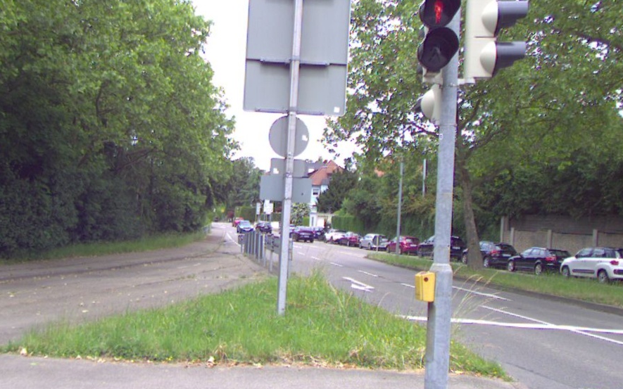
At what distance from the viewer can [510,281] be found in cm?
2316

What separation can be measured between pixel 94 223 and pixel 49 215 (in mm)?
8542

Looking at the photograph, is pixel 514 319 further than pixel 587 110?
No

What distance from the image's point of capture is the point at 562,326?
41.3 ft

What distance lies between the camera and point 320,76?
1042 centimetres

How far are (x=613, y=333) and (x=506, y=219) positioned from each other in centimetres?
3791

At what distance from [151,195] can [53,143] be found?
33906mm

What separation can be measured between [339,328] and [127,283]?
9.77m

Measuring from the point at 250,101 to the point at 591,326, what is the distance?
23.1 feet

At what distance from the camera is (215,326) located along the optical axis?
822 cm

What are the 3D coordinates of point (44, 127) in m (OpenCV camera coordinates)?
(-8.07, -1.98, 20.24)

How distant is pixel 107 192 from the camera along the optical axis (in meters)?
31.4

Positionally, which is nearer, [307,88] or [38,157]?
[307,88]

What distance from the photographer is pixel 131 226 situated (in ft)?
116

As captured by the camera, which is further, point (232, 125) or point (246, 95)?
point (232, 125)

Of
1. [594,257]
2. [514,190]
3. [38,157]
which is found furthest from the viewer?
[514,190]

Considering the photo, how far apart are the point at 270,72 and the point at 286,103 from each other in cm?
50

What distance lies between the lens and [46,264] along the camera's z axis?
67.1 ft

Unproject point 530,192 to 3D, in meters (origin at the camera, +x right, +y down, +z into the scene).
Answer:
(12.97, -0.09, 45.93)

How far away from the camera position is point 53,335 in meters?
7.41

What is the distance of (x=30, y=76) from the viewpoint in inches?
824

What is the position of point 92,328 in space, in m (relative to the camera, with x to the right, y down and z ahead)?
(-2.51, 1.48, 7.71)

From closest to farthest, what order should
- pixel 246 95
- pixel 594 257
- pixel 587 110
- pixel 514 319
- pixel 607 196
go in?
1. pixel 246 95
2. pixel 514 319
3. pixel 587 110
4. pixel 594 257
5. pixel 607 196
